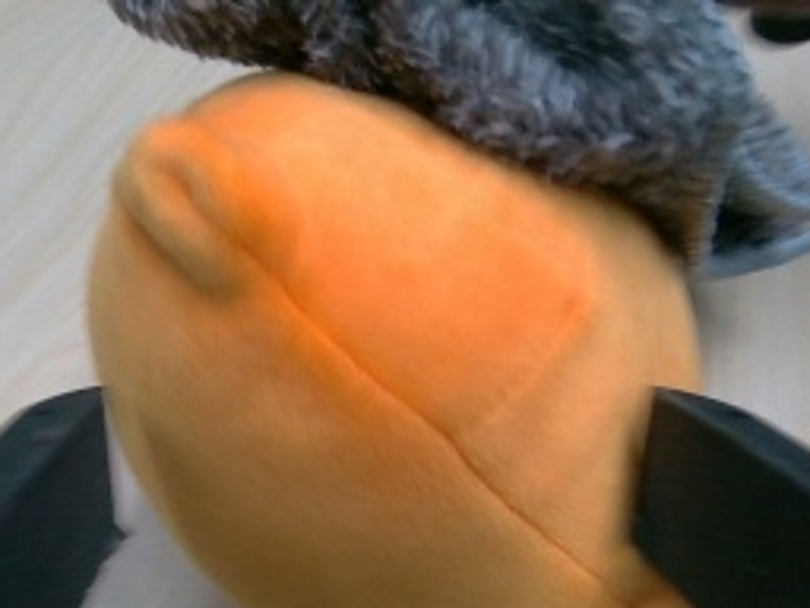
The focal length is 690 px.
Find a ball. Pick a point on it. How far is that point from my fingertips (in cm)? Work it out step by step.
Where the fingertips would meet: at (372, 426), depth ≈ 11.4 cm
Ball: at (387, 413), depth ≈ 9.2 cm
Ahead = object depth − fingertip depth = 9.2 − 11.4 = -2.2 cm
Right of the fingertips ≈ 0.0 cm
Down from the fingertips ≈ -0.3 cm
Distance = √(ahead² + right² + down²) = √((-2.2)² + 0.0² + (-0.3)²) = 2.2 cm
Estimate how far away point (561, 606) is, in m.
0.09
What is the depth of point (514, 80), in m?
0.10
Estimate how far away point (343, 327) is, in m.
0.09
